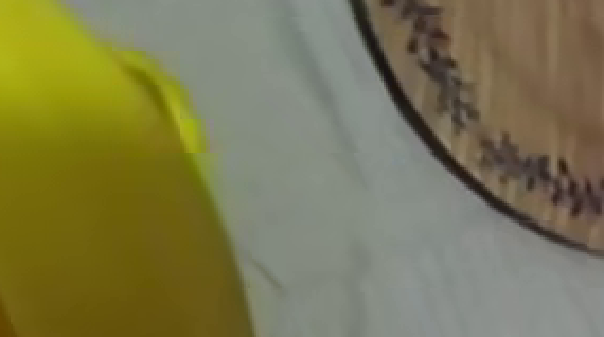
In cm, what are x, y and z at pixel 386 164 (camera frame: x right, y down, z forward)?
(4.1, -0.2, 39.6)

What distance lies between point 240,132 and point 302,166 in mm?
34

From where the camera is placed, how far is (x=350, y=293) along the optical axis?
0.40 meters

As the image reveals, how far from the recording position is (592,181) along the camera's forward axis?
39.2cm

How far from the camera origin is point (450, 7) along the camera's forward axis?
39.1 cm

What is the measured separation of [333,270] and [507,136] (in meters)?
0.11

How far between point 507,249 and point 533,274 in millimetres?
19

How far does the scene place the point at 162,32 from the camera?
1.292 feet

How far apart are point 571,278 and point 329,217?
5.04 inches

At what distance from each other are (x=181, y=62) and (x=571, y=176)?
20.1 centimetres

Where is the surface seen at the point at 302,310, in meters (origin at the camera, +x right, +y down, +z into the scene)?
(0.001, 0.068, 0.394)

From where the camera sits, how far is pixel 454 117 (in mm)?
388

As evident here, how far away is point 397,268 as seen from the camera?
0.40m

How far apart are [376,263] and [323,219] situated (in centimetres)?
3.4

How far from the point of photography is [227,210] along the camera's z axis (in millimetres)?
393

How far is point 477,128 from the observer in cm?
38.9

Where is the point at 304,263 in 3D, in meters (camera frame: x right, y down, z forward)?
(0.001, 0.046, 0.394)

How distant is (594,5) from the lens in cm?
39.7
